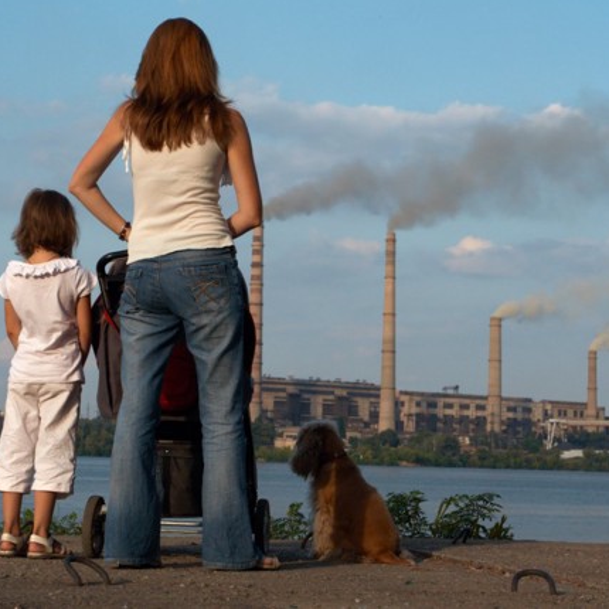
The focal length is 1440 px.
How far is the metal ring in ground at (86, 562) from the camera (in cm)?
496.9
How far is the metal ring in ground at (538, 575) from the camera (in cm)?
512.5
